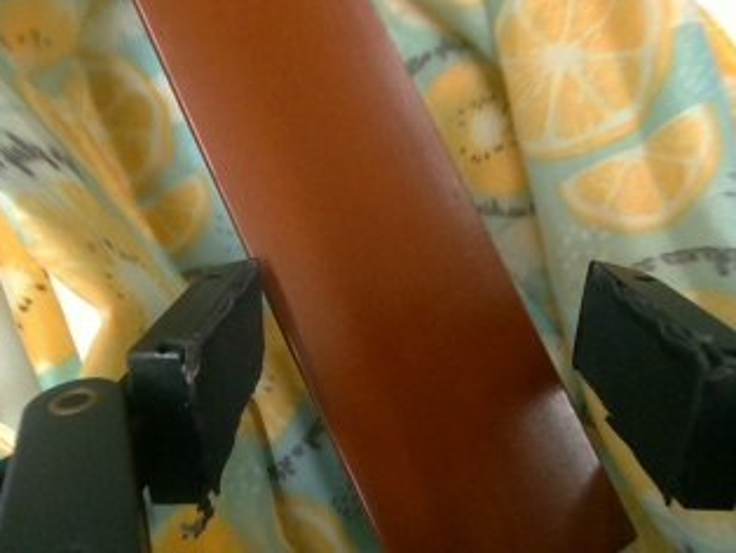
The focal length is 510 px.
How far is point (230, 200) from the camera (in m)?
0.091
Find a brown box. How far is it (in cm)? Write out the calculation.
Location: (366, 249)
Edges: (276, 320), (478, 220)
Span in the image = √((478 - 276)² + (320 - 220)²) = 225 px
Actual span ≈ 4.2 cm
Depth = focal length · actual span / span in the image = 510 · 4.2 / 225 = 9.5 cm
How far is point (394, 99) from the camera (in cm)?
9.5
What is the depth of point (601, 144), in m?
0.116
